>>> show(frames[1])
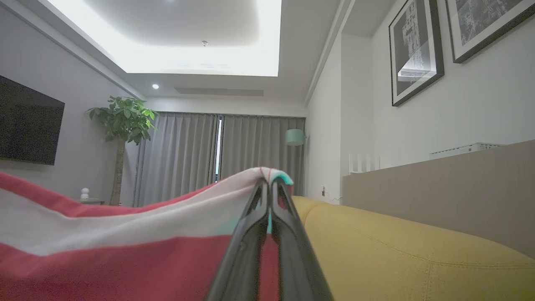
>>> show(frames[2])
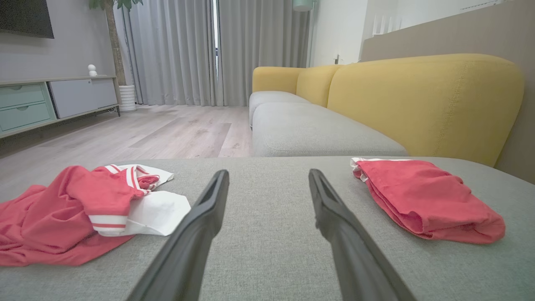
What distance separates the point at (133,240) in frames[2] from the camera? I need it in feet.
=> About 0.8 feet from the camera.
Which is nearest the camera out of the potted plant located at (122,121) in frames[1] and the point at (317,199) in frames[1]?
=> It's the point at (317,199) in frames[1].
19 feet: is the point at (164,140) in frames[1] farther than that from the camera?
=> No
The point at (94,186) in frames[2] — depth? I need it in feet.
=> I'd say 0.8 feet.
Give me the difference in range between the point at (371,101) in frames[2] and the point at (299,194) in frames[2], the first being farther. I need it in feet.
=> Approximately 2.5 feet.
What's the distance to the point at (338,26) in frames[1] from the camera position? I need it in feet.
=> The depth is 6.1 feet.
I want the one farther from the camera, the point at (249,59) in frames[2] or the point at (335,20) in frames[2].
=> The point at (249,59) in frames[2] sits farther back.
